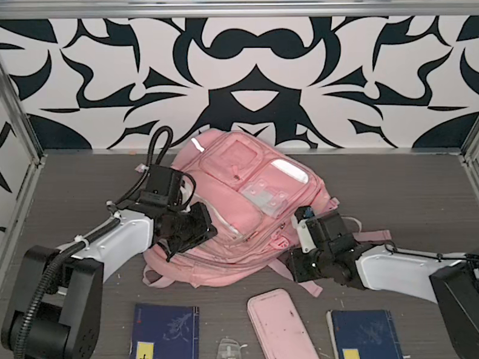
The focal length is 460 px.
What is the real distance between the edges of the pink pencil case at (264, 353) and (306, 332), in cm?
9.2
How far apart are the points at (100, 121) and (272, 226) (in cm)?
54.2
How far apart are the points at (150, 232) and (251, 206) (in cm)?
39.1
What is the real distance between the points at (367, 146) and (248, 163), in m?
0.367
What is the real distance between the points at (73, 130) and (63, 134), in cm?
2.8
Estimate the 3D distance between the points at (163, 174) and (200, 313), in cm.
32.1
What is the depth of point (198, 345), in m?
0.902
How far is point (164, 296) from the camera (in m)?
0.972
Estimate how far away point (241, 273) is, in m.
0.960
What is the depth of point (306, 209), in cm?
92.5
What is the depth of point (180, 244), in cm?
89.4
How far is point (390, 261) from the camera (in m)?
0.663
